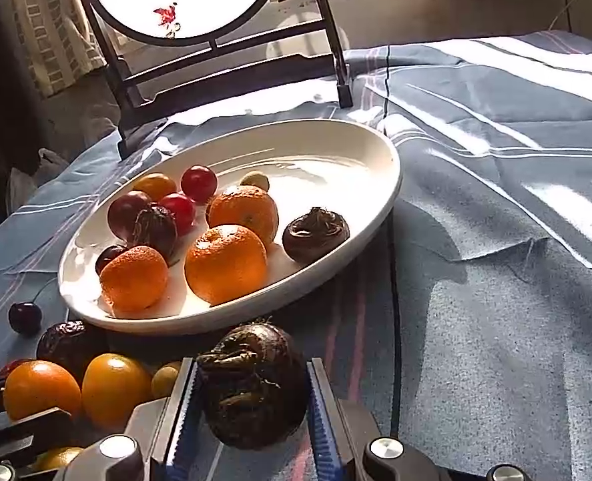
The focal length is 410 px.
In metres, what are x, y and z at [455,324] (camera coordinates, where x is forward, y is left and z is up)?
(0.170, -0.071, -0.036)

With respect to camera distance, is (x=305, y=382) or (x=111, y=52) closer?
(x=305, y=382)

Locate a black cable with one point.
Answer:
[395, 293]

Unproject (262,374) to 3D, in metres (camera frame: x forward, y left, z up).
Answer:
(0.110, 0.009, -0.037)

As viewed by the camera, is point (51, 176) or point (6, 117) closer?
point (51, 176)

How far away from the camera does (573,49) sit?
1.652 ft

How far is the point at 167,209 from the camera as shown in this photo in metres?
0.291

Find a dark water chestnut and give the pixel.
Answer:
(255,390)

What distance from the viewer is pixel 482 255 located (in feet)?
0.688

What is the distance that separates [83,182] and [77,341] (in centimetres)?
41.0

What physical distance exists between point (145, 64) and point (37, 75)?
38.7 cm

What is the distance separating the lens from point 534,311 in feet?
0.558

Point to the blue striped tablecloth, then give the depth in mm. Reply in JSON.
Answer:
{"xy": [585, 280], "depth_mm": 161}

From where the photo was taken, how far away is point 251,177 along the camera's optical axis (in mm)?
309

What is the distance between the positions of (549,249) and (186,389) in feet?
0.593

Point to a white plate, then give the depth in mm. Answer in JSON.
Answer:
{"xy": [358, 147], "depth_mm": 313}

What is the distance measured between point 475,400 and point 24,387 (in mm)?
187

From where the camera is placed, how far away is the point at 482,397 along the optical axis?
137mm

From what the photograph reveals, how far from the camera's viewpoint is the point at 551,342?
0.155m

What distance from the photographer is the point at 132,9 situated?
19.89 inches
